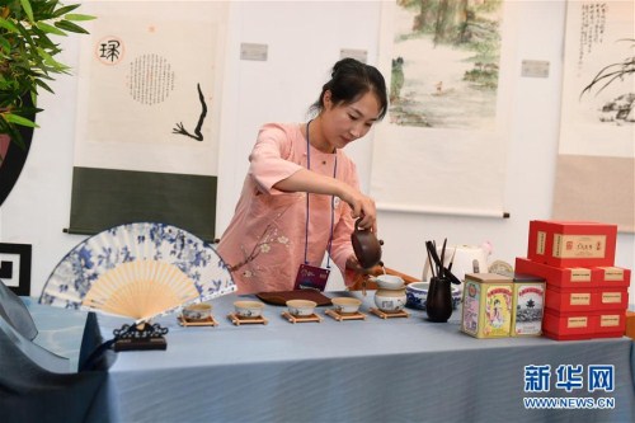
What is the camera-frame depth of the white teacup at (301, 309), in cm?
186.2
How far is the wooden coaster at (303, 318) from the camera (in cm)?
184.2
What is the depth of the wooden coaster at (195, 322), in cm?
172.1
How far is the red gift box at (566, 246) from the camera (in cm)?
189.0
